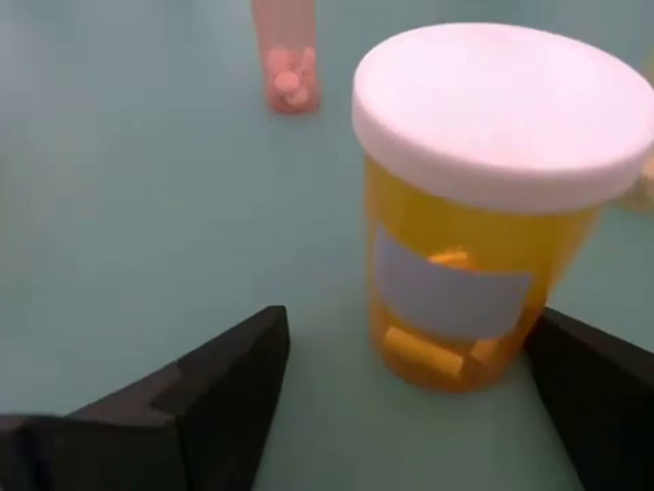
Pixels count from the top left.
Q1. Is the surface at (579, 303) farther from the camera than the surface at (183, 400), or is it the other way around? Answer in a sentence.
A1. The surface at (579, 303), it's more distant.

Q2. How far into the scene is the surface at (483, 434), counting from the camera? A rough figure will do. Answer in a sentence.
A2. It's about 93 millimetres away.

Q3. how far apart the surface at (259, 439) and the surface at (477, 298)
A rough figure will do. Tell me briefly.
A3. Best guess: 51 millimetres.

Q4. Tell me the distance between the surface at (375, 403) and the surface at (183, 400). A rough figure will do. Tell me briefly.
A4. Close to 50 millimetres.

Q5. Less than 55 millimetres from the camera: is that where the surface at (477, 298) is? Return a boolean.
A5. false

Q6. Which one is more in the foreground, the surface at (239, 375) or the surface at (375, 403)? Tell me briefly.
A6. The surface at (239, 375), it seems.

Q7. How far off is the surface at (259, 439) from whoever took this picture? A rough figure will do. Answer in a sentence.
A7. The camera is 88 millimetres from the surface at (259, 439).

